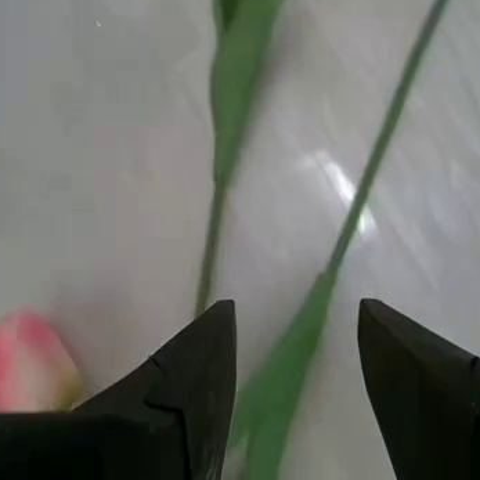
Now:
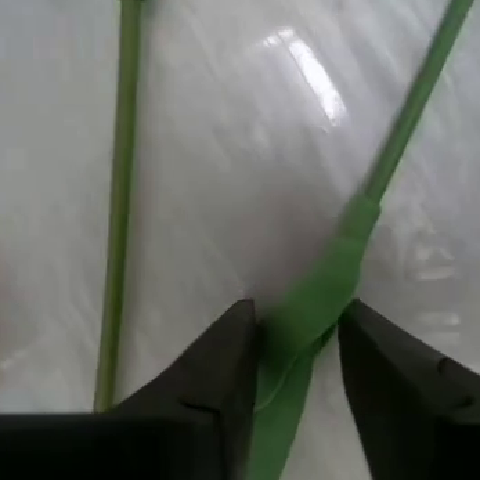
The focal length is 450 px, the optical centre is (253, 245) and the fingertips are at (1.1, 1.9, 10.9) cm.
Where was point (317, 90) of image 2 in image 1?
[342, 199]
